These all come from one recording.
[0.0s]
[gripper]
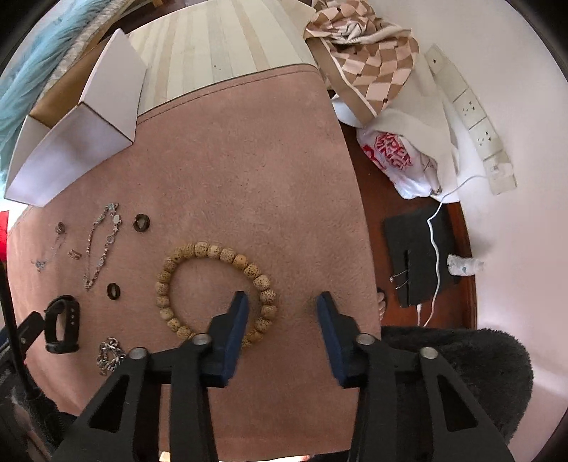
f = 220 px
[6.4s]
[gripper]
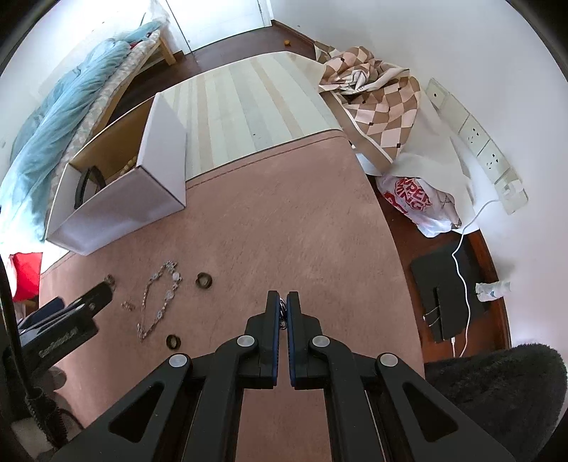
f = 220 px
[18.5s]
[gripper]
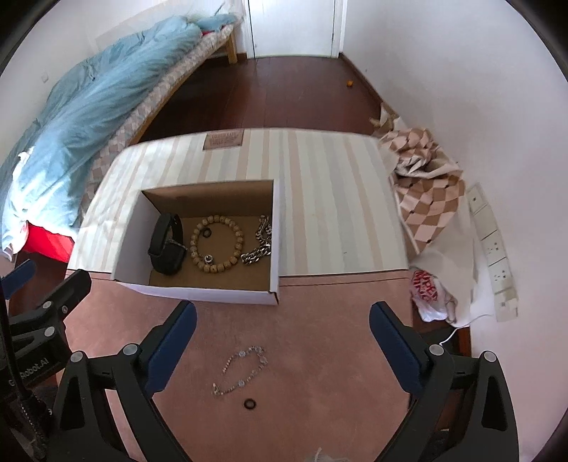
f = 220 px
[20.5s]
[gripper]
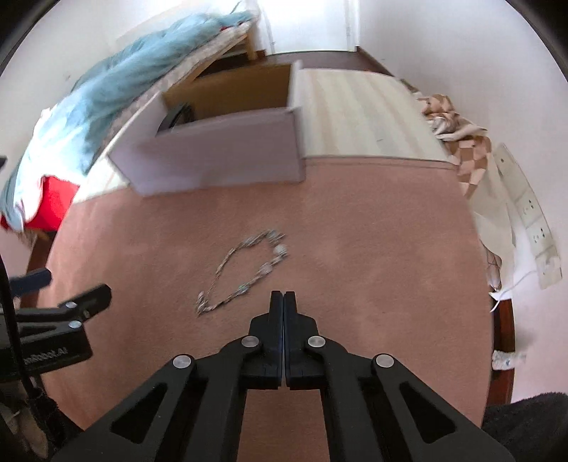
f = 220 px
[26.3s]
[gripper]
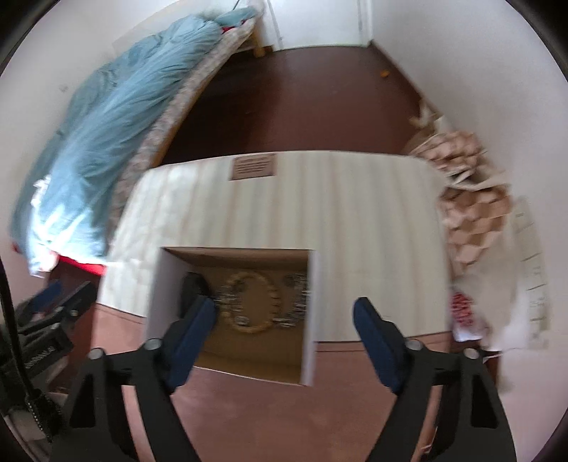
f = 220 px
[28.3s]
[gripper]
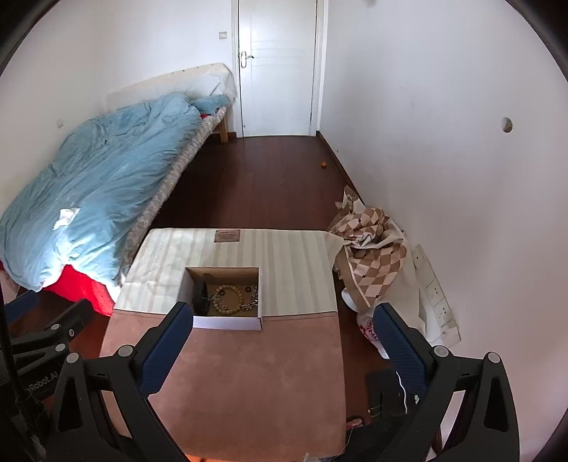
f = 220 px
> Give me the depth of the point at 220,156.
Approximately 201.3 cm.
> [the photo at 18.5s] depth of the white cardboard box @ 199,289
I'd say 17.8 cm.
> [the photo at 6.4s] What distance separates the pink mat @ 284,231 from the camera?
About 17.0 cm.
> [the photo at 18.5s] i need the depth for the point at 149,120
Around 56.8 cm.
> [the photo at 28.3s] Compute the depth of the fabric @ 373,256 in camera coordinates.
Roughly 90.6 cm.
